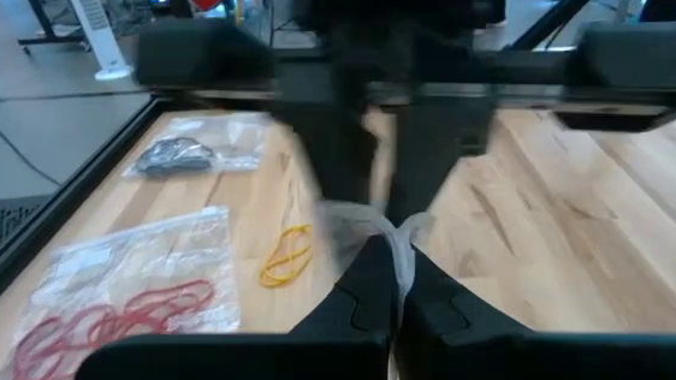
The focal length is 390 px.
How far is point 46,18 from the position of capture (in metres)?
3.80

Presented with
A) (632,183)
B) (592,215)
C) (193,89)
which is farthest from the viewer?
(632,183)

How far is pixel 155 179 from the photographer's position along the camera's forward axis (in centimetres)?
46.7

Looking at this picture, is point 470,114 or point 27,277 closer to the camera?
point 470,114

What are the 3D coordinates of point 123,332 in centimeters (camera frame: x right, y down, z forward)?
(-15.8, 10.5, 29.3)

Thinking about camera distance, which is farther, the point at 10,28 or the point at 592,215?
the point at 10,28

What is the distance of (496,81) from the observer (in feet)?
0.40

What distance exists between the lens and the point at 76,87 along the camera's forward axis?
3164 mm

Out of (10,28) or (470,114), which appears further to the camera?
(10,28)

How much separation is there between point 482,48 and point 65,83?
12.914 feet

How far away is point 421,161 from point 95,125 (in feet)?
9.62

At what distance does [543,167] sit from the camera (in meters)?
0.41

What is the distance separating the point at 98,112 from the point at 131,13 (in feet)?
7.58

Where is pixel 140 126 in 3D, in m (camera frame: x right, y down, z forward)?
(-0.281, -0.090, 0.565)

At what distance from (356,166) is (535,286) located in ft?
0.76

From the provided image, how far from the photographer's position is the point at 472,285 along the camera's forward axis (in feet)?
0.98

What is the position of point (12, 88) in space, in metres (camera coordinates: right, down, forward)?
(-2.639, -0.826, 3.253)

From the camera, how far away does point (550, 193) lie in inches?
14.92

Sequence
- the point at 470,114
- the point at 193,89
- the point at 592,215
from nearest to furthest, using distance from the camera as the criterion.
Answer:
1. the point at 470,114
2. the point at 193,89
3. the point at 592,215

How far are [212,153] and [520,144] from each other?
379 mm

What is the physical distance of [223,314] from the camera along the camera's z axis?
0.984 feet

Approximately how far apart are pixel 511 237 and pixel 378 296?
0.30 meters

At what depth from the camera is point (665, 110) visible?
108mm
